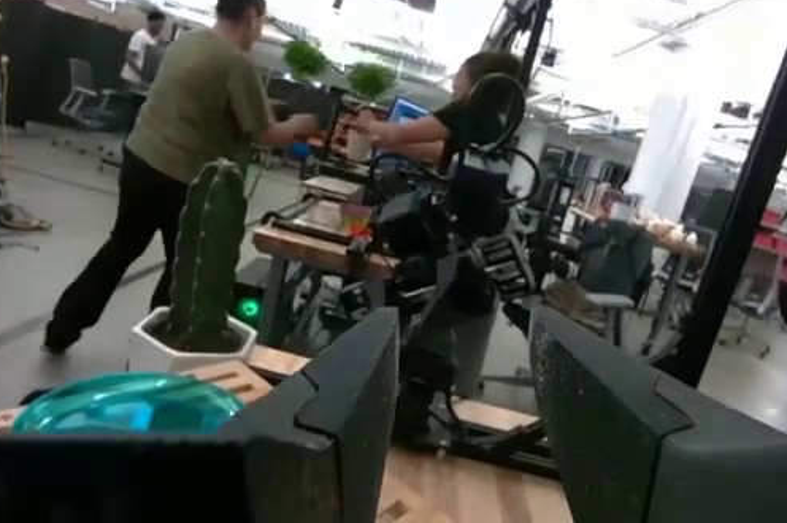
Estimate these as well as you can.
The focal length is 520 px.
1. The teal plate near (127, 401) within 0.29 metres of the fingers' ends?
no
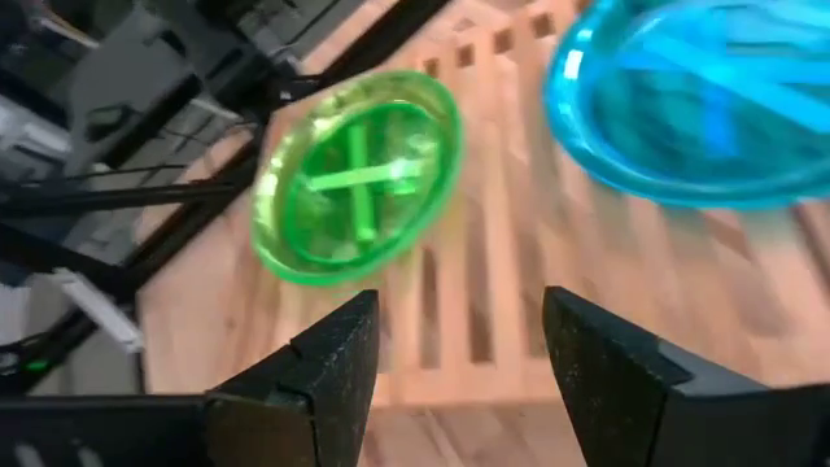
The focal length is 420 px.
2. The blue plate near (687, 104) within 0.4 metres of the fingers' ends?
yes
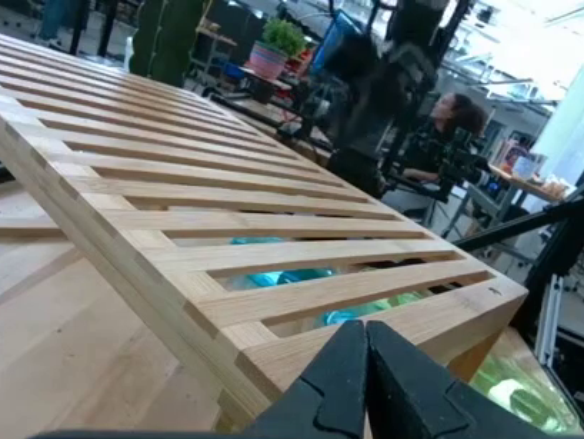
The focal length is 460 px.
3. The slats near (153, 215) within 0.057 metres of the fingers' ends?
no
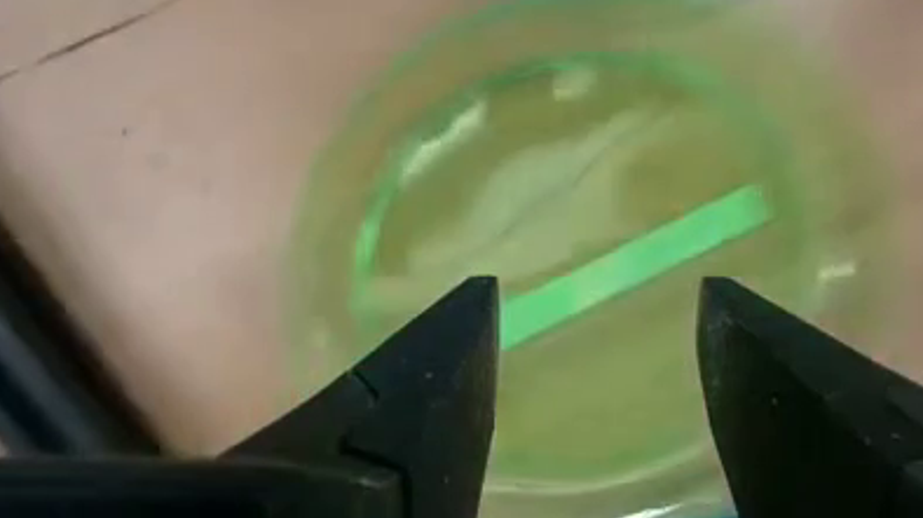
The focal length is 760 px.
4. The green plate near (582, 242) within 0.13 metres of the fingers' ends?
yes
